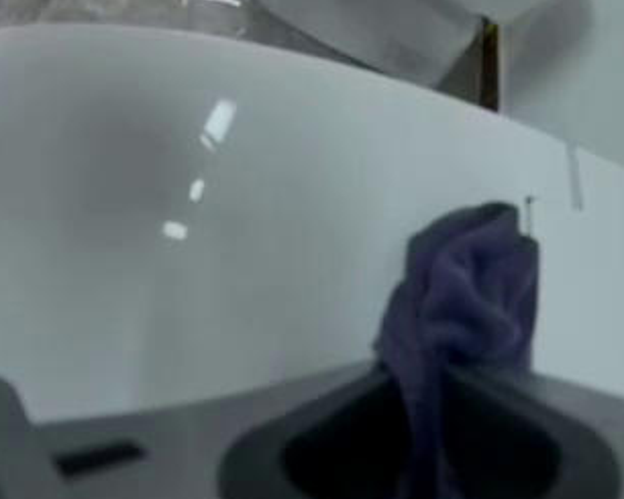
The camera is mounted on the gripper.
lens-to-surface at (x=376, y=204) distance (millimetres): 127
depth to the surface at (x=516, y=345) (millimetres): 95
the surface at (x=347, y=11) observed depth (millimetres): 569
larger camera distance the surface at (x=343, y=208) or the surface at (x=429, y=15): surface at (x=429, y=15)
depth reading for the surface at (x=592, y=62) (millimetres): 350
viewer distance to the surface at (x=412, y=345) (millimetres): 105
